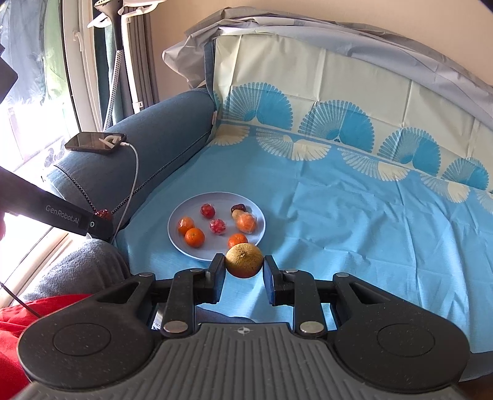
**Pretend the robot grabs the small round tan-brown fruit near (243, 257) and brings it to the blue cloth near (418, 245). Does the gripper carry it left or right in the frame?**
right

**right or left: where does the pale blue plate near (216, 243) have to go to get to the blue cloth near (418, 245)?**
right

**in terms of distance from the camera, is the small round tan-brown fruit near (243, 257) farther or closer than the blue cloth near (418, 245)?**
closer

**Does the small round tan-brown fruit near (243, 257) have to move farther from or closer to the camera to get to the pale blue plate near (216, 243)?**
farther

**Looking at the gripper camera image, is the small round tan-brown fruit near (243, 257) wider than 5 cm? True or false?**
false

